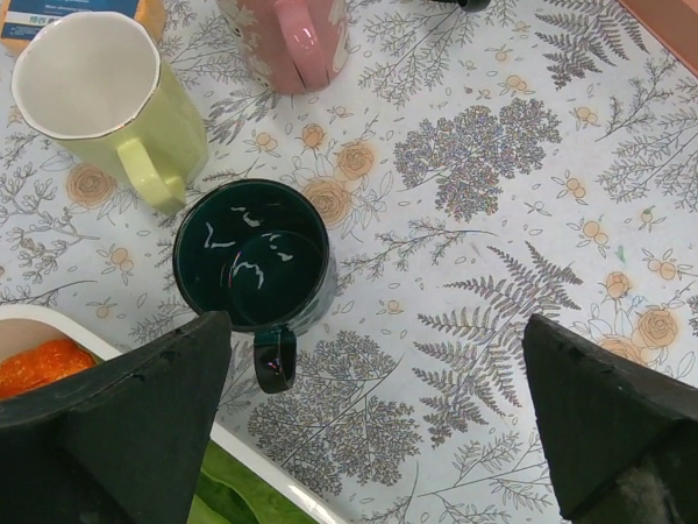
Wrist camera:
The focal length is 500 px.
> Length of the straight line joining the light green mug seen at (99, 93) and the pink mug seen at (286, 18)? Give it in mm. Format: JSON
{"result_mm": 133}
> In the real world, how wide is the light green mug seen at (99, 93)? Give it in mm. Format: JSON
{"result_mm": 77}
